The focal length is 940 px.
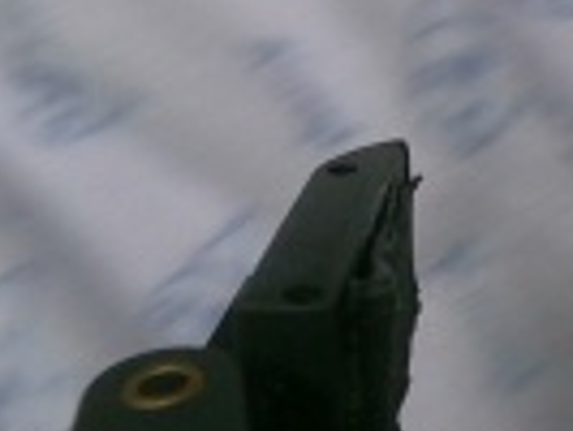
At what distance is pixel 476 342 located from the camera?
157 mm

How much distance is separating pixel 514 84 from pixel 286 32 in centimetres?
4.6

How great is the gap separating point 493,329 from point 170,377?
0.094m

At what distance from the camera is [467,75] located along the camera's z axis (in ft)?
0.566

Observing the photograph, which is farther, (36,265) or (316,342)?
(36,265)

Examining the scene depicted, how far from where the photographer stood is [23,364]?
175 millimetres

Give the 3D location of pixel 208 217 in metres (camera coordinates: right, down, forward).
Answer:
(-0.013, 0.000, 0.178)

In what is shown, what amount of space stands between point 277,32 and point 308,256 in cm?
11.2

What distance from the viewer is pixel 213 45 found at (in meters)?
0.188

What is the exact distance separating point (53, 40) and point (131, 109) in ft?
0.070

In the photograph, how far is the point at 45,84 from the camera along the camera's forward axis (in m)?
0.193

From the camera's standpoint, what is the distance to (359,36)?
0.182 meters

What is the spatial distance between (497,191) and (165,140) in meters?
0.062

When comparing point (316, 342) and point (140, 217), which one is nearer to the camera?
point (316, 342)

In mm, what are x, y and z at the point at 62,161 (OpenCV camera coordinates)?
(-39, -10, 186)

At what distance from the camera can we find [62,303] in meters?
0.178

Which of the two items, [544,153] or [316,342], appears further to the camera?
[544,153]

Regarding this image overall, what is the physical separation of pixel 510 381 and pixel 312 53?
2.87 inches

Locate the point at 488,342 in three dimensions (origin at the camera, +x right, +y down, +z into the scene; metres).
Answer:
(0.034, 0.022, 0.157)

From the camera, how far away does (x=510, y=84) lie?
16.9 cm

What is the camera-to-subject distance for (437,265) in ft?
0.536
